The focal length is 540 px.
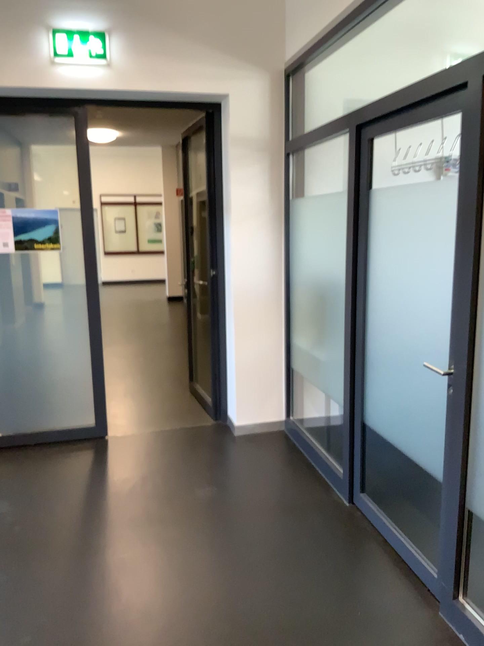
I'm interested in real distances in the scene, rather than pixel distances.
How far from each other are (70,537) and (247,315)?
189cm

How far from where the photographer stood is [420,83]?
219cm

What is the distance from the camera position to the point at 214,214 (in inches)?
163

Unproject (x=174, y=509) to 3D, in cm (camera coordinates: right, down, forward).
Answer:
(-38, 109, 303)

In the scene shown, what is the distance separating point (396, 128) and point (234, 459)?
91.1 inches

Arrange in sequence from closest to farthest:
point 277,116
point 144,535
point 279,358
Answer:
point 144,535
point 277,116
point 279,358

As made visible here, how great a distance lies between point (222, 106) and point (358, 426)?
7.70ft

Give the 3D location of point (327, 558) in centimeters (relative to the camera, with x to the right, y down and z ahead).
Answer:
(42, 116, 259)

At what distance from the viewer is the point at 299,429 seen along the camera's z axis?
12.7 ft

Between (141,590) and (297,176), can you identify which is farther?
(297,176)

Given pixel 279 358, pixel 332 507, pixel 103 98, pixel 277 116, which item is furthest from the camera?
pixel 279 358

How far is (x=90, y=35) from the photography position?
135 inches

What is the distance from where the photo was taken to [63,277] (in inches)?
154

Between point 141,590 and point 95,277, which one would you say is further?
point 95,277

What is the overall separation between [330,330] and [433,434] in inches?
60.9

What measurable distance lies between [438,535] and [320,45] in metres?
2.65

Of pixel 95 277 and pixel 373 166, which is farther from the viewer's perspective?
pixel 95 277

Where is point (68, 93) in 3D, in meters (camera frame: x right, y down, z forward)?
(-1.10, -1.41, 3.44)

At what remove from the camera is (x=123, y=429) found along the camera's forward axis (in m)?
4.22

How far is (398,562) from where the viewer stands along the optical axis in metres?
2.54

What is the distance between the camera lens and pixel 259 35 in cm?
371

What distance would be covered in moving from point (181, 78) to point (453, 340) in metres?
2.58

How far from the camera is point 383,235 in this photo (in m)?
2.69
